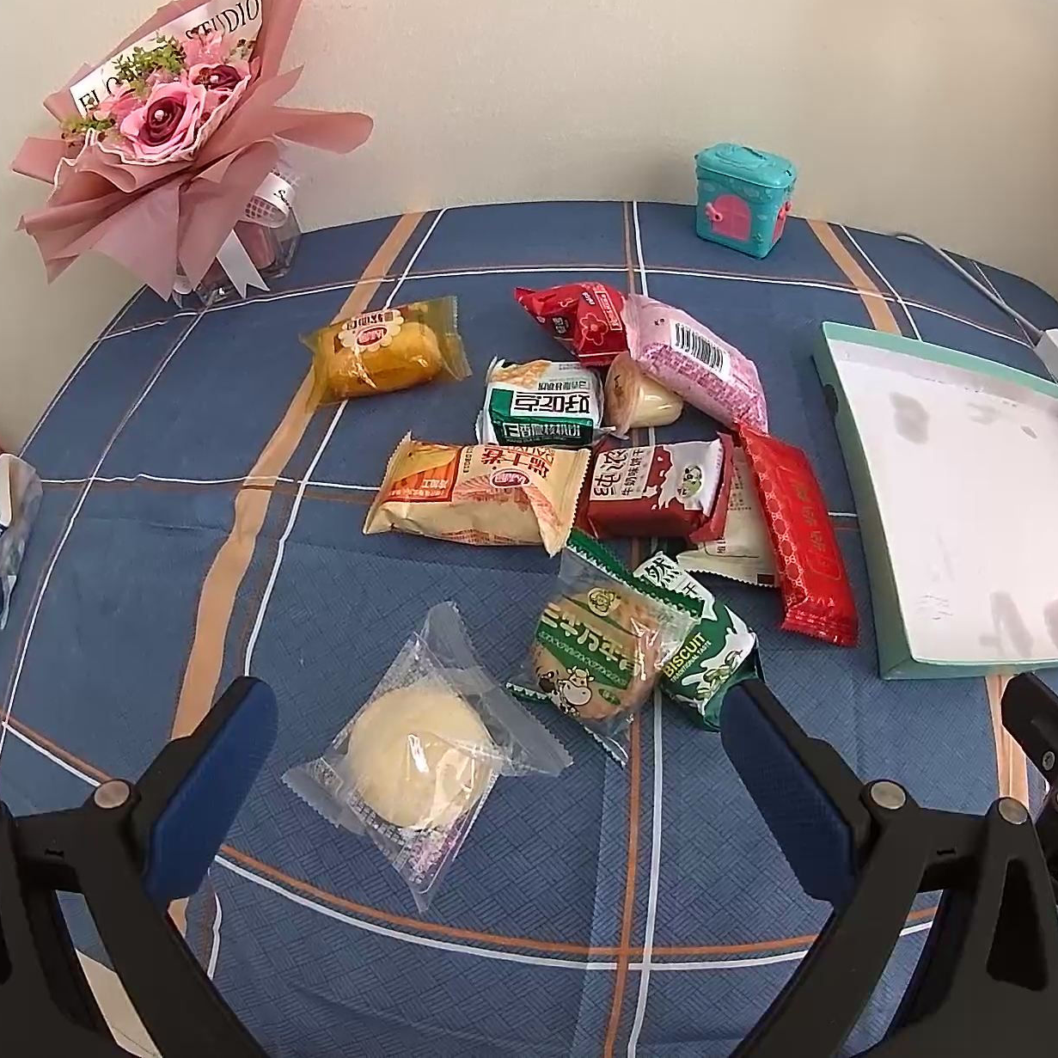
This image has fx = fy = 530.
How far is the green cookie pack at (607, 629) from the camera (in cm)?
20.4
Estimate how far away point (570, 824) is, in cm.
18.7
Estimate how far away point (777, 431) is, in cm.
27.4
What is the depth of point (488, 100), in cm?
38.3
